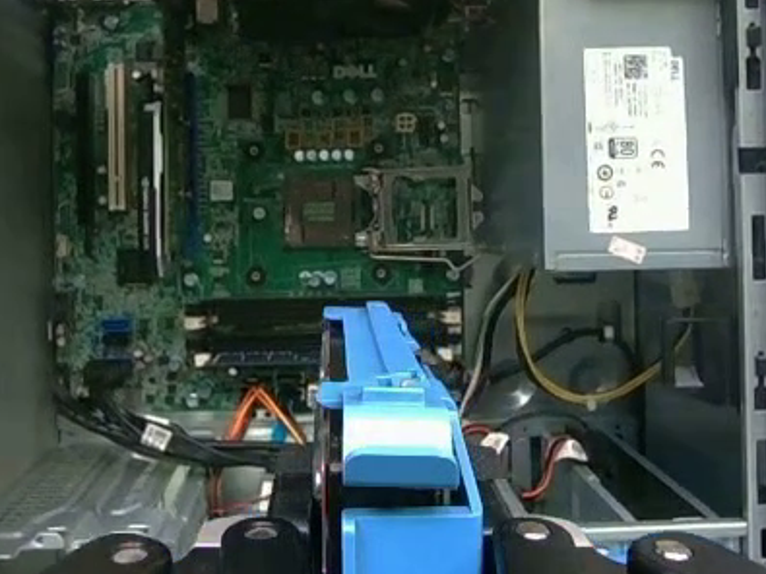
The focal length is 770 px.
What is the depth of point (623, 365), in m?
0.47
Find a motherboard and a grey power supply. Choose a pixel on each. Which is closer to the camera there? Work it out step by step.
Motherboard: at (297, 179), depth ≈ 45.9 cm
Grey power supply: at (631, 138), depth ≈ 32.3 cm
Compare the depths: 32.3 < 45.9
Answer: grey power supply
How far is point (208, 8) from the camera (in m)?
0.44
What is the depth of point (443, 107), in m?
0.46
